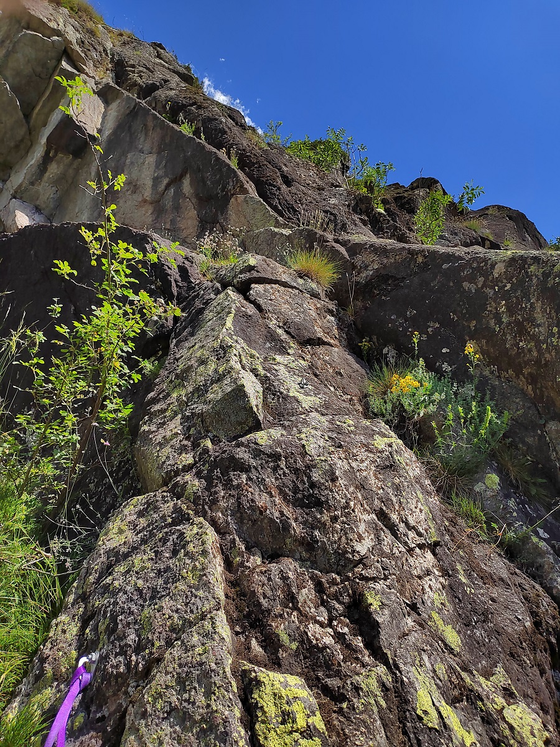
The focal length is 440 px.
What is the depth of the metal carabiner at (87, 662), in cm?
194.2
